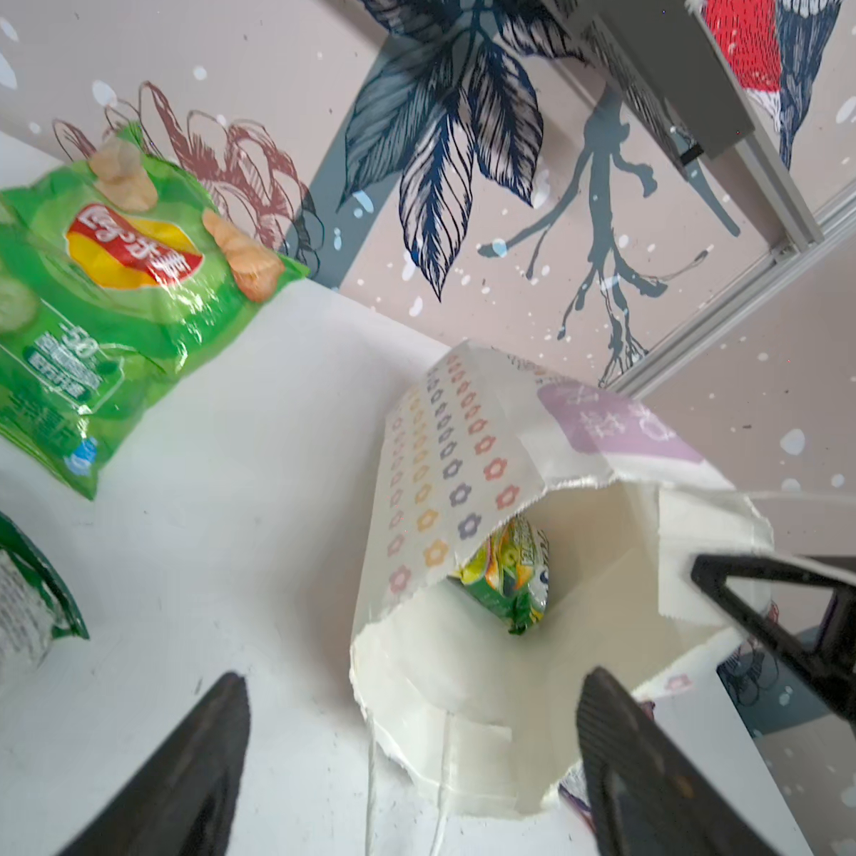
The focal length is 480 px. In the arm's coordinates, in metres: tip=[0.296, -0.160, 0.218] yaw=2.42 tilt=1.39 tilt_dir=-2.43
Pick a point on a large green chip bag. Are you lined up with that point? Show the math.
Large green chip bag: pixel (93, 295)
Where the gripper would land if it went straight down: below the picture
Error right in the picture ≈ -0.128 m
Error up in the picture ≈ 0.223 m
Picture right, in the arm's axes = (cos(yaw), sin(yaw)) = (cos(2.42), sin(2.42)) = (-0.751, 0.661)
Picture up, in the arm's axes = (-sin(yaw), cos(yaw)) = (-0.661, -0.751)
Move = error right × picture right + error up × picture up = -0.128 × (-0.751, 0.661) + 0.223 × (-0.661, -0.751) = (-0.051, -0.252) m
Target = tip + move = (0.296, -0.160) + (-0.051, -0.252) = (0.245, -0.412) m
Length of the move = √((-0.051)² + (-0.252)²) = 0.257 m
Lined up (within 0.02 m)? 0.257 ≥ 0.02, so no
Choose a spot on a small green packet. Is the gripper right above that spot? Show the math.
Small green packet: pixel (506, 568)
Where the gripper would land if it went straight down: below the picture
Error right in the picture ≈ 0.205 m
Error up in the picture ≈ 0.185 m
Picture right, in the arm's axes = (cos(yaw), sin(yaw)) = (cos(2.42), sin(2.42)) = (-0.751, 0.661)
Picture up, in the arm's axes = (-sin(yaw), cos(yaw)) = (-0.661, -0.751)
Move = error right × picture right + error up × picture up = 0.205 × (-0.751, 0.661) + 0.185 × (-0.661, -0.751) = (-0.276, -0.003) m
Target = tip + move = (0.296, -0.160) + (-0.276, -0.003) = (0.020, -0.163) m
Length of the move = √((-0.276)² + (-0.003)²) = 0.276 m
Lined up (within 0.02 m)? 0.276 ≥ 0.02, so no
